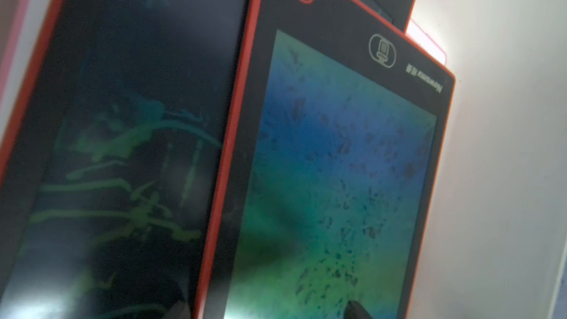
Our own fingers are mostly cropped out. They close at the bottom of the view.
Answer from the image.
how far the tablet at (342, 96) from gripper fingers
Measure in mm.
96 millimeters away.
